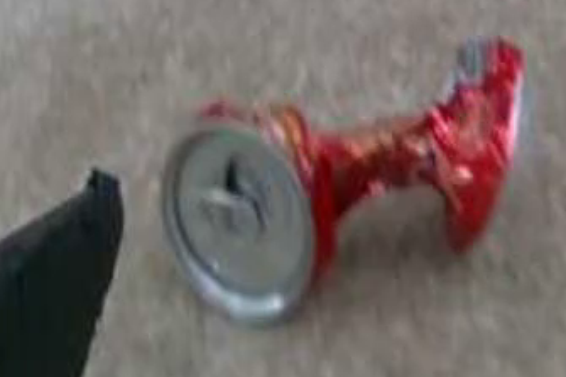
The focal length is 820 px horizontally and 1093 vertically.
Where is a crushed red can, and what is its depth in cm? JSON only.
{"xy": [259, 188], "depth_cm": 26.4}
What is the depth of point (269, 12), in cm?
39.3
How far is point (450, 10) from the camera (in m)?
0.39
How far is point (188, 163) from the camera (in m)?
0.27
